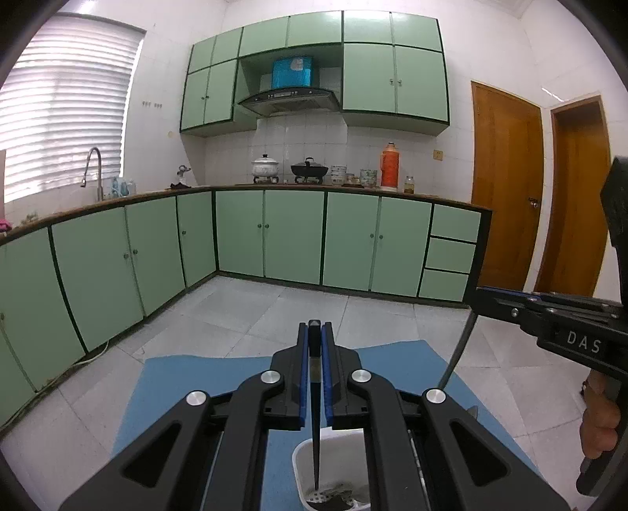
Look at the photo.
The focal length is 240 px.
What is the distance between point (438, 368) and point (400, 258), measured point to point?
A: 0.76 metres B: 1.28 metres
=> B
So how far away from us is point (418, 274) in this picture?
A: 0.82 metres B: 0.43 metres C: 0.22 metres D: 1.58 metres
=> D
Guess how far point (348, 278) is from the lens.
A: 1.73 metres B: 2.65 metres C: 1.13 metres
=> A
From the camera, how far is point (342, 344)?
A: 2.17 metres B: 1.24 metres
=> B
